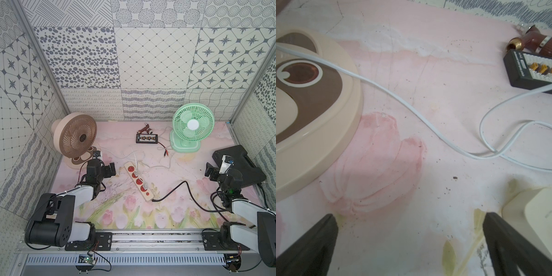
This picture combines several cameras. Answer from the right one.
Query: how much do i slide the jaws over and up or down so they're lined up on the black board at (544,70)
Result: Depth aside, aligning with the black board at (544,70) needs a move of 22.0 cm to the right and 6.0 cm up.
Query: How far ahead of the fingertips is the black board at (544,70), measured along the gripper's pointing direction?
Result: Along the gripper's pointing direction, the black board at (544,70) lies ahead of the fingertips by 20.9 cm.
